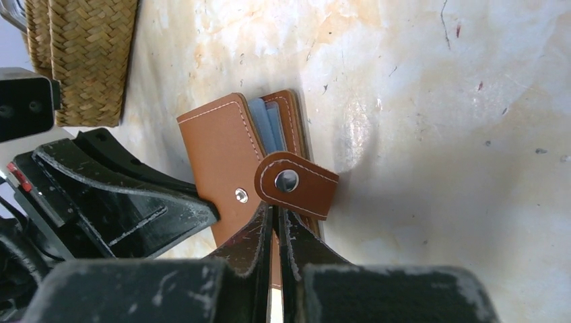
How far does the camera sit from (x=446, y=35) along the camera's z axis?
0.093 meters

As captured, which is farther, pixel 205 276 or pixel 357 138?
pixel 357 138

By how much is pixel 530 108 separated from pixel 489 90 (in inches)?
0.45

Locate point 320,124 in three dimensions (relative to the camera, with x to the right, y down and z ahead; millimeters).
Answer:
(16, -18, 136)

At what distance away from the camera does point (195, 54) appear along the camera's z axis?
19.9cm

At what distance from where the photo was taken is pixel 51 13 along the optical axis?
0.210m

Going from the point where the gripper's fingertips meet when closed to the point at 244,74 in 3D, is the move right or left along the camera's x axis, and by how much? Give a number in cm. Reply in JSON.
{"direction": "left", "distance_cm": 2.0}

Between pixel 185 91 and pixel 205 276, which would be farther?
pixel 185 91

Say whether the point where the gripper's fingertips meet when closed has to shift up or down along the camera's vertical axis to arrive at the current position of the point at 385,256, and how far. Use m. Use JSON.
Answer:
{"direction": "down", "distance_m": 0.019}

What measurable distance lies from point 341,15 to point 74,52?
0.237 m

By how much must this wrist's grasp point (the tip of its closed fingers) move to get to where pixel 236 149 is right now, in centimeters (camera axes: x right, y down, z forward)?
(-2.1, -2.8, 0.0)

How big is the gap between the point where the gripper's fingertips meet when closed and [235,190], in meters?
0.028

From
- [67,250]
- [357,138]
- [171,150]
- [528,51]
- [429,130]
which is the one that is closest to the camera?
[528,51]

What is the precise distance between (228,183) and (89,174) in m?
0.092

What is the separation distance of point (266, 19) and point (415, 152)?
0.098 metres

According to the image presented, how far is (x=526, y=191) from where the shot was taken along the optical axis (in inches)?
3.39

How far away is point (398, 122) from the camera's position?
0.110 meters

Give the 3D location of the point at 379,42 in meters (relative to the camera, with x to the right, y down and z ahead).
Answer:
(0.035, -0.046, 0.109)

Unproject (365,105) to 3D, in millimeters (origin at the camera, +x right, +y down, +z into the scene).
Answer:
(33, -23, 118)

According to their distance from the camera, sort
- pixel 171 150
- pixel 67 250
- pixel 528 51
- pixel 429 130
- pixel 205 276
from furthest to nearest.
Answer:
pixel 171 150, pixel 67 250, pixel 429 130, pixel 528 51, pixel 205 276

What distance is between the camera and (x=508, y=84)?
0.277 feet

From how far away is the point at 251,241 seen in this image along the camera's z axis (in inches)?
3.52

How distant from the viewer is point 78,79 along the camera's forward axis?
0.261m

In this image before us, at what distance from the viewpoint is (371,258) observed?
12.9 centimetres

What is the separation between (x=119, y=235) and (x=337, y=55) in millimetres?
179

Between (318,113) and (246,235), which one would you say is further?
(318,113)
